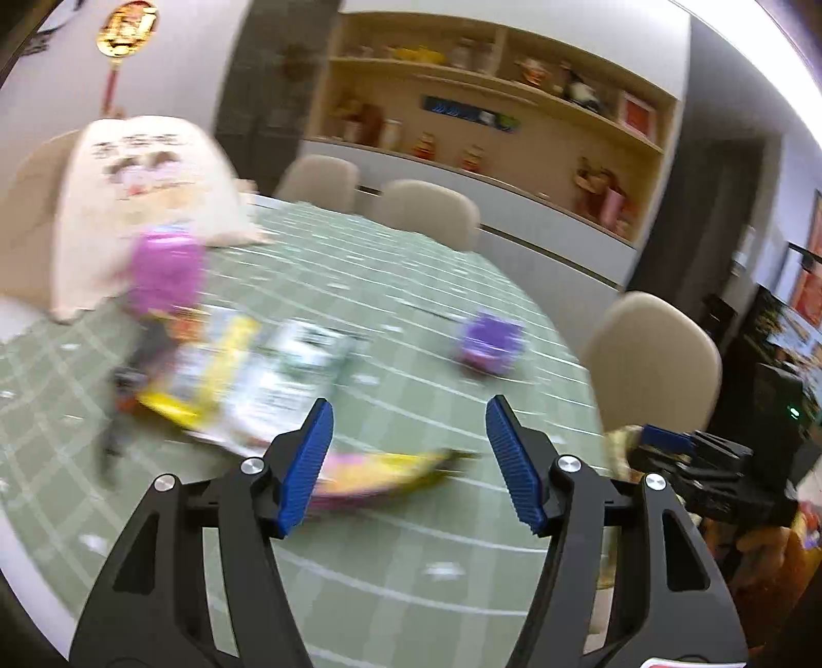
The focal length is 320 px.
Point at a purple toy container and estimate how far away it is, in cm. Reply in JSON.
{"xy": [492, 341], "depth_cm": 34.6}
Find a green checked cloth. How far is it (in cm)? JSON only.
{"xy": [429, 578], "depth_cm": 14.2}
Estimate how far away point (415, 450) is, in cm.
22.9
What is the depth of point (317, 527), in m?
0.155
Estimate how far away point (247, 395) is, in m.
0.186
